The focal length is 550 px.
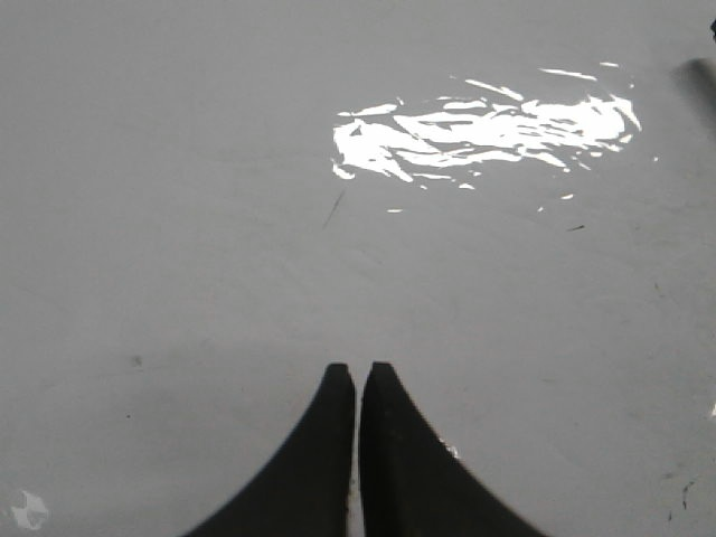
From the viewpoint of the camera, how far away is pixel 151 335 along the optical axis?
0.610 ft

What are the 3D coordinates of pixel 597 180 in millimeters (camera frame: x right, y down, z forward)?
(92, -25, 214)

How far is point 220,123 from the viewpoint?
8.38 inches

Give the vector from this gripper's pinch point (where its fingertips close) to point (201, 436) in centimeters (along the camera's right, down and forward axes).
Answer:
(-5.0, 2.8, 6.0)

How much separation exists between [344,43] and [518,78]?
7.3cm

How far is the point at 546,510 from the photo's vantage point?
0.565 ft

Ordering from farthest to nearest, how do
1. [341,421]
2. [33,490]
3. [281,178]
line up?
[281,178] > [33,490] > [341,421]

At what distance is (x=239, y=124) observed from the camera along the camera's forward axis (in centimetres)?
21.3

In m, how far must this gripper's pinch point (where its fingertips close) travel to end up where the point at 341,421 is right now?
0.029

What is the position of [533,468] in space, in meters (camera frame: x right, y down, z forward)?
(0.055, 0.070, 0.176)

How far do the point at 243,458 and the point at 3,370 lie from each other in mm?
82

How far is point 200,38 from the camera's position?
224 mm

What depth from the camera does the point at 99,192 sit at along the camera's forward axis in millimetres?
201

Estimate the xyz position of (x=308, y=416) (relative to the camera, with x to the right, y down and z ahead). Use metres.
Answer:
(-0.008, 0.028, 0.089)

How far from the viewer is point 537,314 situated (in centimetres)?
19.1

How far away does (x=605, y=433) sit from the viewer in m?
0.180

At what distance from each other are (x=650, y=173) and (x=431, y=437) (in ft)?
0.578

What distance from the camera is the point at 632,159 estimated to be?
218mm

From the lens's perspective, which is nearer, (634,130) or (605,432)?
(605,432)

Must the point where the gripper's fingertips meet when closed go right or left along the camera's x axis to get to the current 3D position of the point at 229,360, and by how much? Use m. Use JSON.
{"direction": "left", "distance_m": 0.043}

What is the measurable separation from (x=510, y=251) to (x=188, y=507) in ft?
0.445

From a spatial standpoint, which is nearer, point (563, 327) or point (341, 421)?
point (341, 421)

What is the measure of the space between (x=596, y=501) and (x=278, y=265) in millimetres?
128

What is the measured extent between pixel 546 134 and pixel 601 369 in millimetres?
93

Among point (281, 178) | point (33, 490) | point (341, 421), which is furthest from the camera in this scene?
point (281, 178)

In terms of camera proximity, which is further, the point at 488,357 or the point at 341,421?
the point at 488,357

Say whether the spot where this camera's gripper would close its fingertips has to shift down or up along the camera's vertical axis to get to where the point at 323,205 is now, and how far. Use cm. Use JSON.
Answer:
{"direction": "up", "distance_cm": 4.8}
